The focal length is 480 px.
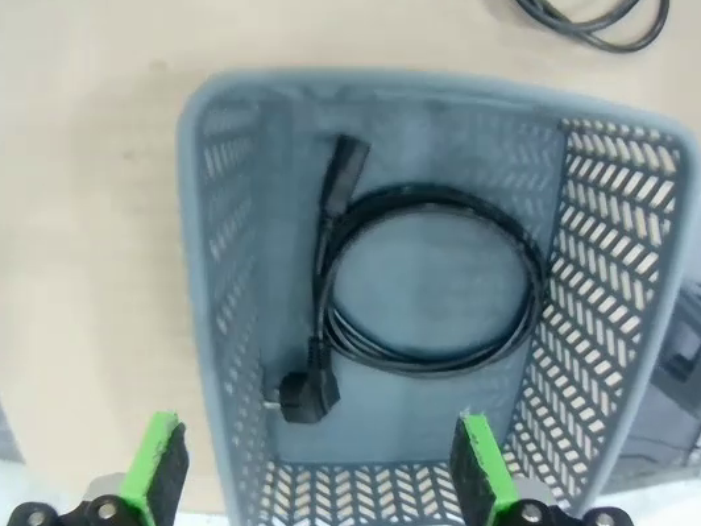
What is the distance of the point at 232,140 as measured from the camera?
0.223 m

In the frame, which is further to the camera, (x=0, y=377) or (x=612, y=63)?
(x=0, y=377)

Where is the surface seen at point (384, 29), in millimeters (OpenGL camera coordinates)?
(19, 140, -265)

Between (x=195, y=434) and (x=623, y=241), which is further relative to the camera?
(x=195, y=434)

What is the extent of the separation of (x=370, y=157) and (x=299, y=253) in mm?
76

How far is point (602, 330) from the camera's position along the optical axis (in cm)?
25.1

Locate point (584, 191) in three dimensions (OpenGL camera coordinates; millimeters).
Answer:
(144, 46, -271)

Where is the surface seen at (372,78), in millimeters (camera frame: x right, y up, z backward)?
(7, 64, -158)

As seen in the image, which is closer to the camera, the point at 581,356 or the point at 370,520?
the point at 581,356

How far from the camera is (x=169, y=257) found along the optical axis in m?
0.308

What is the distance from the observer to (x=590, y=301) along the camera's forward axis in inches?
10.44

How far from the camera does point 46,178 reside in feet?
0.925

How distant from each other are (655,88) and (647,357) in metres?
0.199

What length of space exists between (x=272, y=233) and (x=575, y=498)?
0.861 feet

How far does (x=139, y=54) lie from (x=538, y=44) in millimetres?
250

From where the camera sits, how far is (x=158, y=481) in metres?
0.107

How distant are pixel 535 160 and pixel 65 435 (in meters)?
0.439

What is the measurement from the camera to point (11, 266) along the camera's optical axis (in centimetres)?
30.1

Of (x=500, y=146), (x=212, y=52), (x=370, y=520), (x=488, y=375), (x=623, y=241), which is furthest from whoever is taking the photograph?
(x=488, y=375)

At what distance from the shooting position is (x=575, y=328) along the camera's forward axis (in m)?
0.281

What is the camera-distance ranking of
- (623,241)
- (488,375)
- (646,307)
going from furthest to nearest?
(488,375) > (623,241) > (646,307)

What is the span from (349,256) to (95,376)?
22.3cm

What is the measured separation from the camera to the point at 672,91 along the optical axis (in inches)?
11.05
